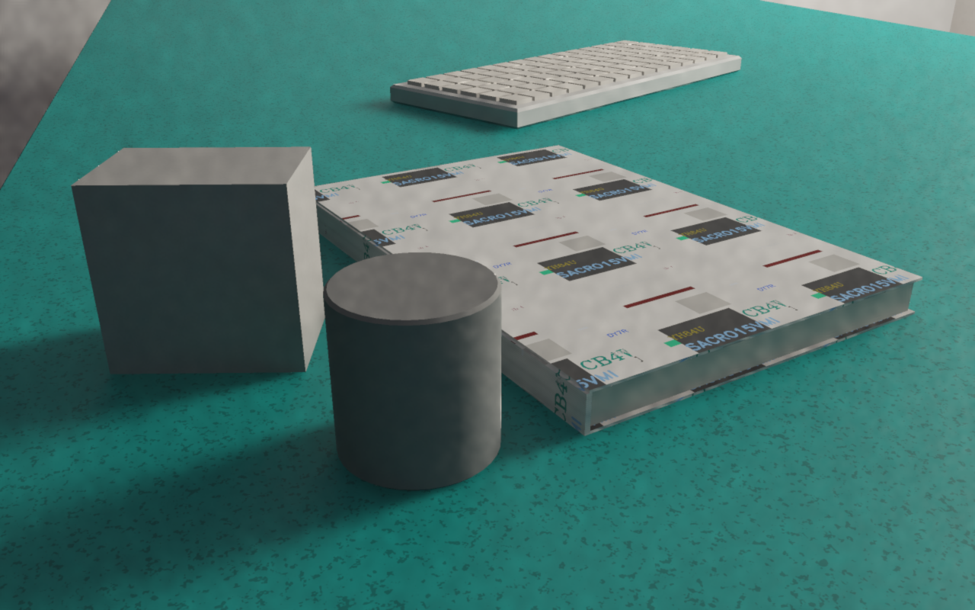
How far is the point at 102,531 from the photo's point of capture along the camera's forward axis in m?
0.217

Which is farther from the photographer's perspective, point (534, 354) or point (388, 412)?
point (534, 354)

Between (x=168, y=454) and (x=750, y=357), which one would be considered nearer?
(x=168, y=454)

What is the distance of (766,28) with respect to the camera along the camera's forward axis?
1.055 m

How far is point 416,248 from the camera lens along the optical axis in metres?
0.352

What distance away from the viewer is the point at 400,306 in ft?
0.717

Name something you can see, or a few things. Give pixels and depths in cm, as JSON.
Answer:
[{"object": "cylinder", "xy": [415, 368], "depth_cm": 21.6}, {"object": "book", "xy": [618, 276], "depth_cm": 32.5}]

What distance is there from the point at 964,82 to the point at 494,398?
68.0cm

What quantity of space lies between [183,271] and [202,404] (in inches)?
1.64

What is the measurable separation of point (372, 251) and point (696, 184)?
205 millimetres

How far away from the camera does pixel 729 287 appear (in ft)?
1.036

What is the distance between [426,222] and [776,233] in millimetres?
147

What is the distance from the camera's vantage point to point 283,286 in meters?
0.277

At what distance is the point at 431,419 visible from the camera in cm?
22.2

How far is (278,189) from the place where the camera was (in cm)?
26.4

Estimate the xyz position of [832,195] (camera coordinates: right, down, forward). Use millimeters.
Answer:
(181, -57, 461)

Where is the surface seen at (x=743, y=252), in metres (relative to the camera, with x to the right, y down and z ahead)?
(0.100, -0.021, 0.346)

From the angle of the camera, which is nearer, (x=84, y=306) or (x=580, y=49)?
(x=84, y=306)
